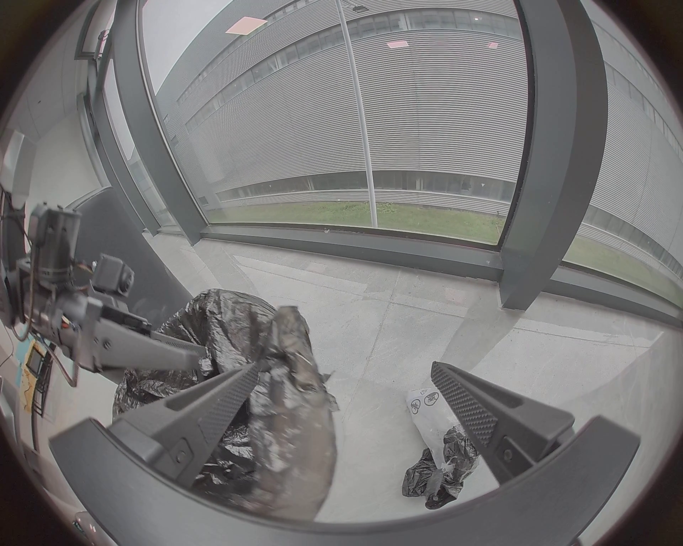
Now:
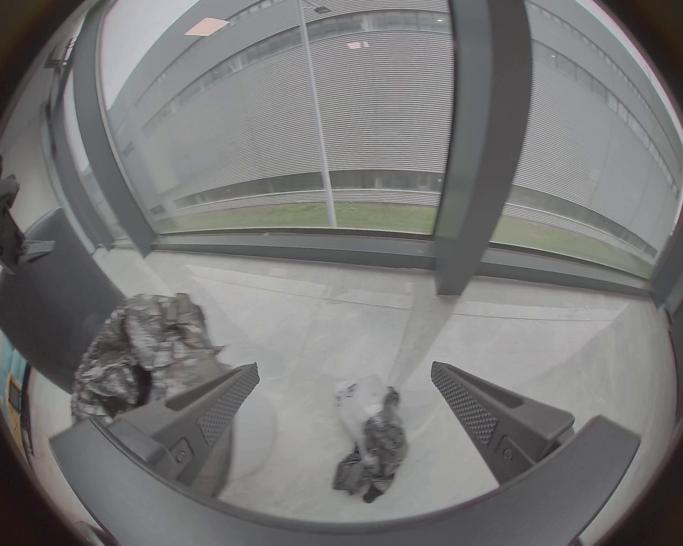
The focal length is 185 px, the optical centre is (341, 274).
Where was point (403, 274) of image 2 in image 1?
[469, 284]
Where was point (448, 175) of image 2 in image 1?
[521, 186]
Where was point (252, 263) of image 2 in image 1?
[310, 259]
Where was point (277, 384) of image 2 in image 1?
[343, 387]
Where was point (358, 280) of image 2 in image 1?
[425, 286]
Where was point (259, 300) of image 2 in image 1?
[321, 298]
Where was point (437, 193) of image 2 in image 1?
[508, 204]
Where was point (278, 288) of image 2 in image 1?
[341, 288]
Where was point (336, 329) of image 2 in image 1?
[405, 335]
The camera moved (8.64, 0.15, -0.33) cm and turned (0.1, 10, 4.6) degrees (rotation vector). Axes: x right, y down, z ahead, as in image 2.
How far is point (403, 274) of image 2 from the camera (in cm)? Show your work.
Match in image 1: (469, 284)
Lens distortion: too large to triangulate
Depth by eye ≈ 45.6 cm
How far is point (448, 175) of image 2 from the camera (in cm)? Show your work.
Match in image 1: (521, 186)
Lens distortion: too large to triangulate
Depth by eye ≈ 33.5 cm
